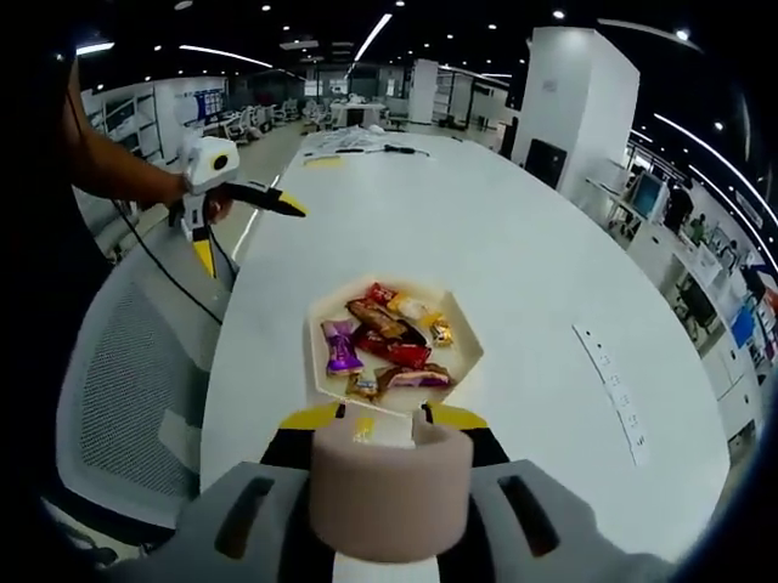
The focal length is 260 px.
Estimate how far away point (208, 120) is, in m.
4.024
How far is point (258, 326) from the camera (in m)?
0.333
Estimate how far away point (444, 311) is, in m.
0.360
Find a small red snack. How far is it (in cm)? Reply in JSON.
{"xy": [404, 355], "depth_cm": 29.2}
